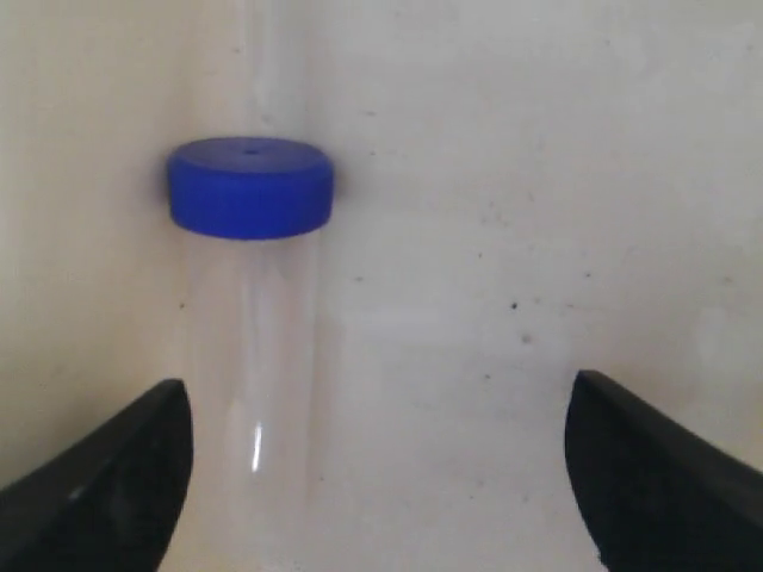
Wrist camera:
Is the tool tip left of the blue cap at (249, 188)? No
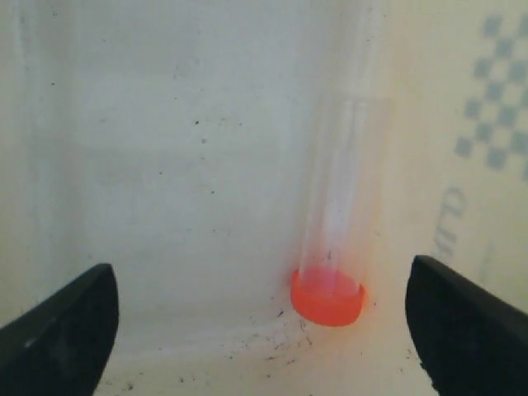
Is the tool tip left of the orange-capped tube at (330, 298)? Yes
